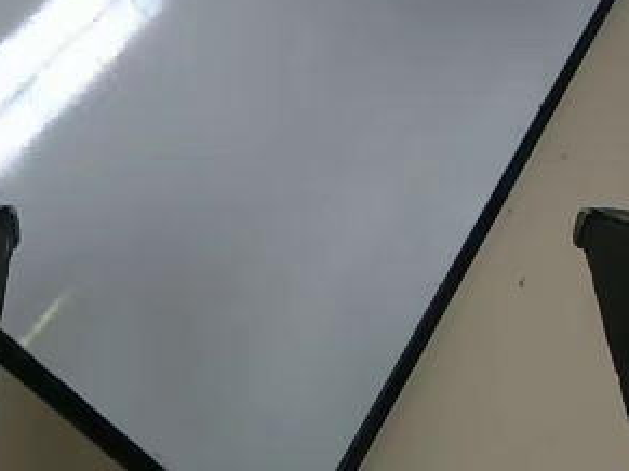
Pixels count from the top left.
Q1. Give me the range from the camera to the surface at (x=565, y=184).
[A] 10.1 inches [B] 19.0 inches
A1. A

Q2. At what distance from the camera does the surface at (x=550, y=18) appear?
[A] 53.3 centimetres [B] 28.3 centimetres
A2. B

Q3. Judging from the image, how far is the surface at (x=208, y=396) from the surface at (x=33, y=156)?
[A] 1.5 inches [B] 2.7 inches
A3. B

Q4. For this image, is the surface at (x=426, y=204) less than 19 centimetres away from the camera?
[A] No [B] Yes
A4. A

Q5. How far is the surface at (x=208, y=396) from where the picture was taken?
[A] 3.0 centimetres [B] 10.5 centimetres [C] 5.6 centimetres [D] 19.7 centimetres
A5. D

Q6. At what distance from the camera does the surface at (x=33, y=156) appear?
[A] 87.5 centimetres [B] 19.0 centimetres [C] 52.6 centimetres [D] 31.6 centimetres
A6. B

